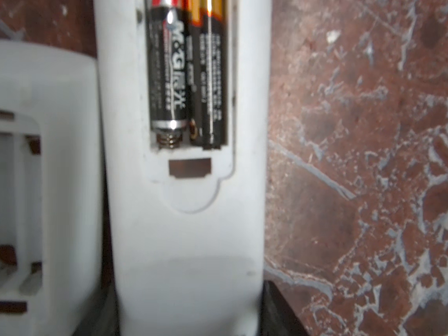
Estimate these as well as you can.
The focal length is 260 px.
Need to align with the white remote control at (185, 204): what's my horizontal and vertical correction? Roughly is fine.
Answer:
0 cm to the left, 4 cm up
